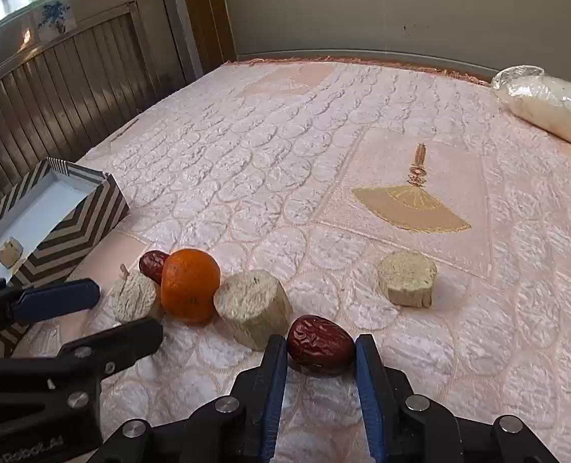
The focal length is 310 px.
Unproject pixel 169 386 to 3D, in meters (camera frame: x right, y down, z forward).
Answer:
(-0.054, 0.068, 0.120)

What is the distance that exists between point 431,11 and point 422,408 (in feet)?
2.06

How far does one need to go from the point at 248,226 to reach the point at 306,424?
118mm

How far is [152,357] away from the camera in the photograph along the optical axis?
0.436 feet

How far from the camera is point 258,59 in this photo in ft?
1.70

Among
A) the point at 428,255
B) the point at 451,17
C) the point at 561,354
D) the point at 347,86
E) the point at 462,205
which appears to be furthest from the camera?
the point at 451,17

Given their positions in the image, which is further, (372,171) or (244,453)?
(372,171)

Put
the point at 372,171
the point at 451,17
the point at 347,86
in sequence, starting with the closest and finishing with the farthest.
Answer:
the point at 372,171
the point at 347,86
the point at 451,17

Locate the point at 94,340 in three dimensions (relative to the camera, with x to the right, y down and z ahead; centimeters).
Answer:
(-7.7, 4.0, 10.0)

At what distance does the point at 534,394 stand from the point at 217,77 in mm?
574

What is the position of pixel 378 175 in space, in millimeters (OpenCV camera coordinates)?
(63, -40, 206)

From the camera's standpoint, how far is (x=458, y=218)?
0.543ft

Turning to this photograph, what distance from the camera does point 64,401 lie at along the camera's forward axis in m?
0.06

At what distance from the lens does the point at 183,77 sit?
0.64 m

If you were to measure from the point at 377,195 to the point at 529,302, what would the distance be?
112mm

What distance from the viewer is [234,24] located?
639mm

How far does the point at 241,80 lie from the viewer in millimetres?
441

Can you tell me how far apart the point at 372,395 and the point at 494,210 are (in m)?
0.15

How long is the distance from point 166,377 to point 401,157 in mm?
212

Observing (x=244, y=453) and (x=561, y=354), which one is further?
(x=561, y=354)

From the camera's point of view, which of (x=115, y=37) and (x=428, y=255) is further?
(x=115, y=37)

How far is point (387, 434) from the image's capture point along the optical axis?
6.2 centimetres

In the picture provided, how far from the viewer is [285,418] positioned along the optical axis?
0.10 m
